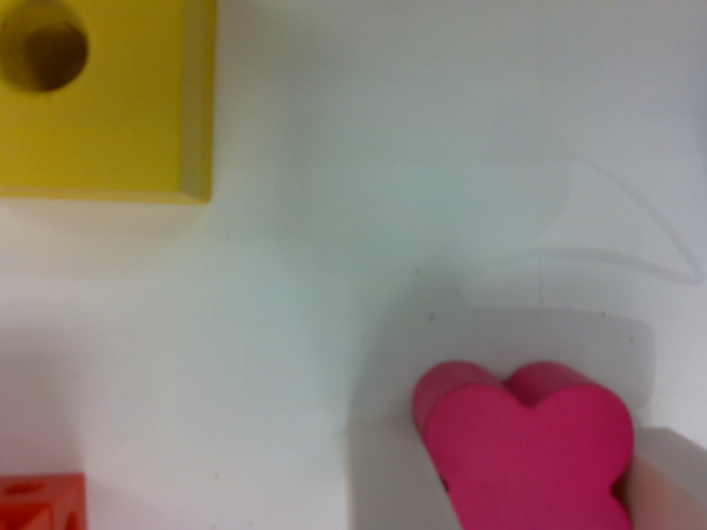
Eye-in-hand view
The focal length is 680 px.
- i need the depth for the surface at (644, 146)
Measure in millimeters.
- 154 millimeters
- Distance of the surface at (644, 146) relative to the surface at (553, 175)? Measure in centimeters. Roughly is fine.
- 2 centimeters
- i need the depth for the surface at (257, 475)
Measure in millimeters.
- 152 millimeters
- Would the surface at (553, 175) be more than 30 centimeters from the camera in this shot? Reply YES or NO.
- NO
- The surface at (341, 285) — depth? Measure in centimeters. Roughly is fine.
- 15 centimeters
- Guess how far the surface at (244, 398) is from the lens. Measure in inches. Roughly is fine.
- 6 inches
